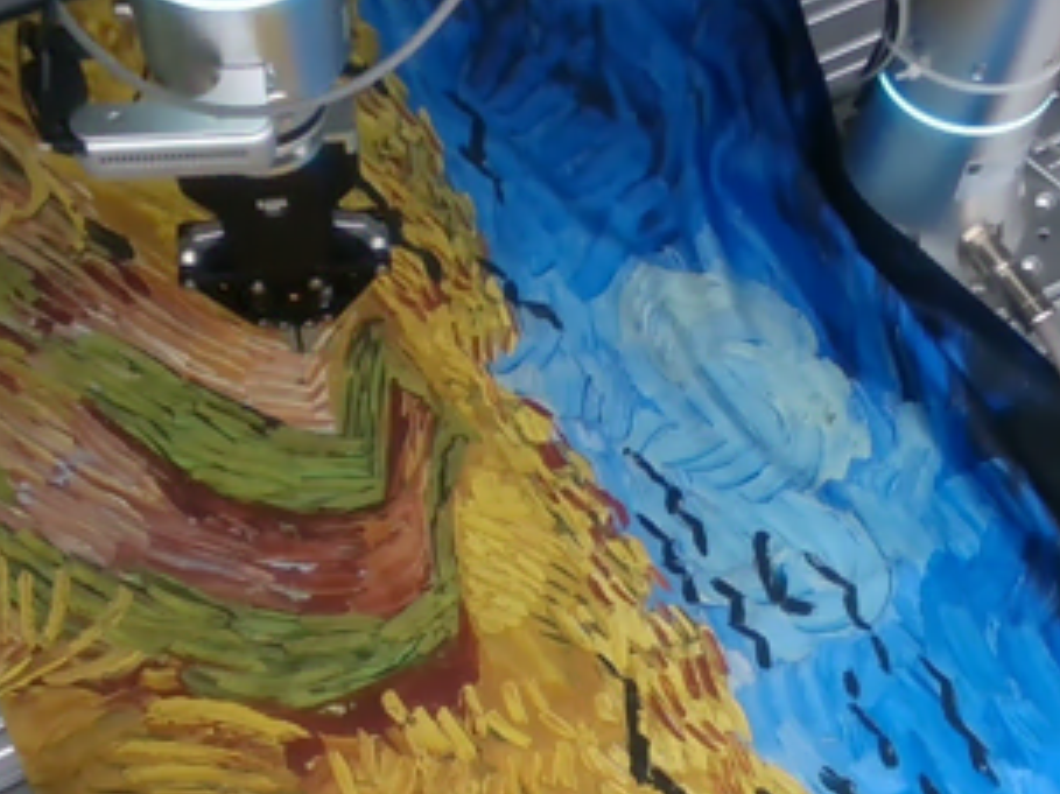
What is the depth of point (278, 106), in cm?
74.0
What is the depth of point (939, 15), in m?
1.015
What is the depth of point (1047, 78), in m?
1.056
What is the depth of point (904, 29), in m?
1.052
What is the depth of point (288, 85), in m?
0.733
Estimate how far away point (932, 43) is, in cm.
103.4
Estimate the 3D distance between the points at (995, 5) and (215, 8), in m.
0.520
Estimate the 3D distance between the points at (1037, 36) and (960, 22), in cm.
4.9
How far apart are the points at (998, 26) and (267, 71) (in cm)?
50.1
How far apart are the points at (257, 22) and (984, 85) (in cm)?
53.9
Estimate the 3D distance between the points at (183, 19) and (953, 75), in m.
0.551
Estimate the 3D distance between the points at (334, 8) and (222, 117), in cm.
7.2
